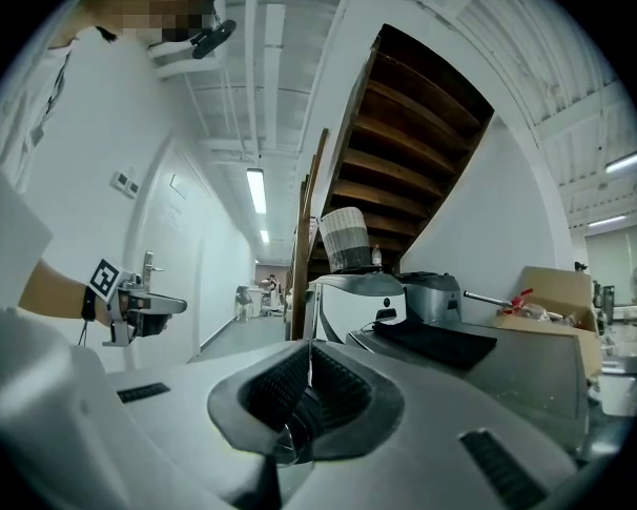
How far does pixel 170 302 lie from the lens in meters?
0.219

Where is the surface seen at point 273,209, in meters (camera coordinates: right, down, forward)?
(-0.939, -0.962, 3.214)

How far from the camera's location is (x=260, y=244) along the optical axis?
406.7 centimetres

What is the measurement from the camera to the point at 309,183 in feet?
5.481

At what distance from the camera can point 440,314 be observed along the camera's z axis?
1.004 m

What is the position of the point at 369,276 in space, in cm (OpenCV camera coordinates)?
(29.3, 12.0, 88.4)

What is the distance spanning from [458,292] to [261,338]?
2798 mm

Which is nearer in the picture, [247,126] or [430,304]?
[430,304]

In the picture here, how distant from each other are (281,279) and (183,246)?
9.715ft

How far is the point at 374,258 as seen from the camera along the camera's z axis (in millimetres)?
1104

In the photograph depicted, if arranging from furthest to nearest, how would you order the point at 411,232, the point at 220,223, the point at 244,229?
1. the point at 244,229
2. the point at 220,223
3. the point at 411,232

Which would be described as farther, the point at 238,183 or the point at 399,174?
the point at 238,183

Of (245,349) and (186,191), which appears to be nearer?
(186,191)

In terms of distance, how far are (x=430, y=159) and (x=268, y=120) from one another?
1442mm

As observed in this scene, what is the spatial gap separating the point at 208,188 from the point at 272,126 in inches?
45.64

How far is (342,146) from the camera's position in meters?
1.022

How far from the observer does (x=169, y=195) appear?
991 mm

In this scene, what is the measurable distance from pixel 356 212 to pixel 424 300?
2.831 feet

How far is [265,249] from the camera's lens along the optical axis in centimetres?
409.2

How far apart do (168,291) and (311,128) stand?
194.2 cm

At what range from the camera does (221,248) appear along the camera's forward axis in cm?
234.7

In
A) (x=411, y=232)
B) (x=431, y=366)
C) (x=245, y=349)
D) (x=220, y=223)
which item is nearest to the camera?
(x=431, y=366)

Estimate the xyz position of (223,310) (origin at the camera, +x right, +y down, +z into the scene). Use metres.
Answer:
(-1.714, 1.001, 2.491)
